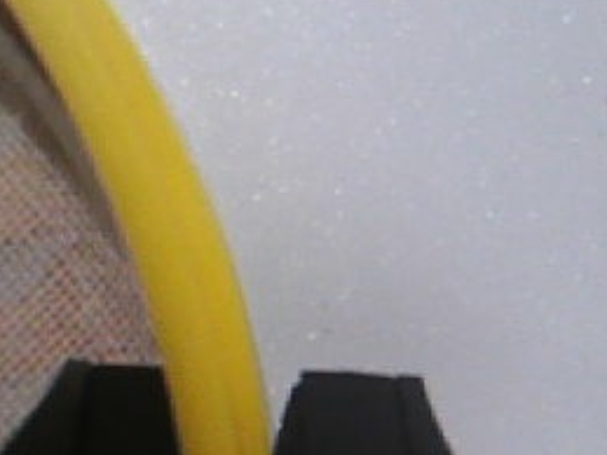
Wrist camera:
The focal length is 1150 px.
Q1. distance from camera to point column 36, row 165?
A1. Roughly 0.133 m from the viewpoint.

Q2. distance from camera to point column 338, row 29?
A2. Roughly 0.163 m from the viewpoint.

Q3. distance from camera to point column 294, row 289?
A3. Roughly 0.161 m from the viewpoint.

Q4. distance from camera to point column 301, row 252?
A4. Roughly 0.162 m from the viewpoint.

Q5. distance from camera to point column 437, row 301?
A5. Roughly 0.162 m from the viewpoint.

